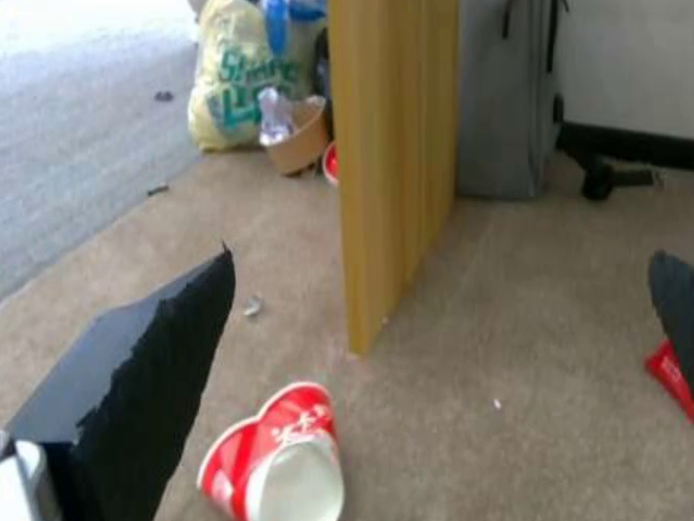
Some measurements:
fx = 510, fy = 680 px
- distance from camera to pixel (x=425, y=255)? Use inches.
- It's about 32.9 inches away.
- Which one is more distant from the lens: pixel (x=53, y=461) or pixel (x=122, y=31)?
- Pixel (x=122, y=31) is the farther one.
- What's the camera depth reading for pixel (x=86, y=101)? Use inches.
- Depth: 60.7 inches.
